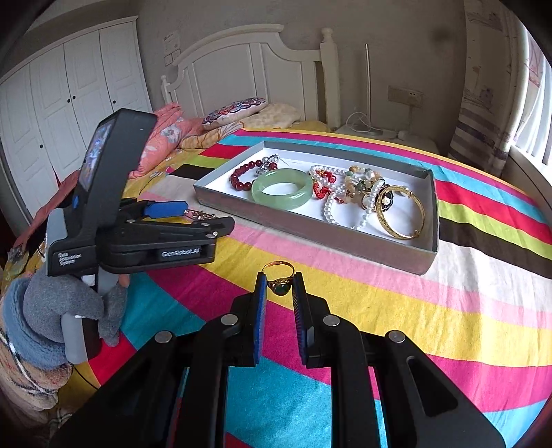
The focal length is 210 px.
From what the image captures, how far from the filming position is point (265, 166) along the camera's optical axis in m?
0.312

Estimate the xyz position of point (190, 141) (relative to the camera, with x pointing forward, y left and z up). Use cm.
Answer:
(104.4, 48.6, 48.1)

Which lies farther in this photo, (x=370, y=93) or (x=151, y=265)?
(x=370, y=93)

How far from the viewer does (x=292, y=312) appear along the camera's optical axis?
0.157 metres

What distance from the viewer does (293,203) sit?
24.1 centimetres

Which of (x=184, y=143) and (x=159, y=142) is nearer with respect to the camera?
(x=159, y=142)

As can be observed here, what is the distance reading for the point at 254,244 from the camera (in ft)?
0.715

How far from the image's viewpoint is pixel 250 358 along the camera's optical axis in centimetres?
6.5

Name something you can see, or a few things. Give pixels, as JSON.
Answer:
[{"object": "gold ring", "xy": [278, 277]}]

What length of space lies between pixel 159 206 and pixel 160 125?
1.080m

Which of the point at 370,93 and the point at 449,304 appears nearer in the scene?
the point at 449,304

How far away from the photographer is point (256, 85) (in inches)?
43.59

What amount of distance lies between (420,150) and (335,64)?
0.800 m

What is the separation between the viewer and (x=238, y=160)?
1.084 ft

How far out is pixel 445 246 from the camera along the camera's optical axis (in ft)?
0.579

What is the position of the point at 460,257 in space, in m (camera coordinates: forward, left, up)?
(0.162, -0.193, -0.031)

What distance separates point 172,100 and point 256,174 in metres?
1.861

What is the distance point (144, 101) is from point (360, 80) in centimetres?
211.9
